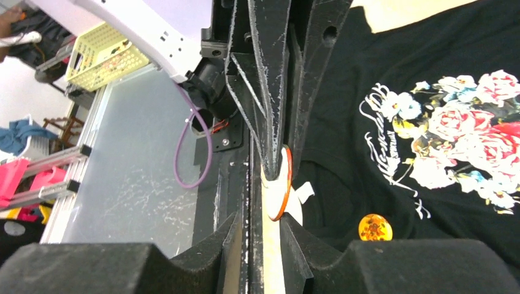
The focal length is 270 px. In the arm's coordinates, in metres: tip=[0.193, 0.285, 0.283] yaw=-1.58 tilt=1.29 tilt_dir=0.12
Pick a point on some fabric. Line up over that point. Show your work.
Fabric: at (410, 158)
Spot straight below the gripper: (342, 267)
Offset right in the picture ≈ 0.120 m
Offset up in the picture ≈ 0.140 m
Picture right, in the arm's axes = (cos(yaw), sin(yaw)) = (cos(-1.58), sin(-1.58)) = (-0.009, -1.000)
Picture up, in the arm's axes = (-sin(yaw), cos(yaw)) = (1.000, -0.009)
Move = offset right · picture right + offset up · picture up = 0.120 · (-0.009, -1.000) + 0.140 · (1.000, -0.009) = (0.139, -0.121) m
New position = tip + move = (0.193, 0.285) + (0.139, -0.121) = (0.332, 0.164) m
Length of the move = √(0.139² + (-0.121)²) = 0.184 m
Lined up to begin with (within 0.02 m)? 0.184 ≥ 0.02, so no
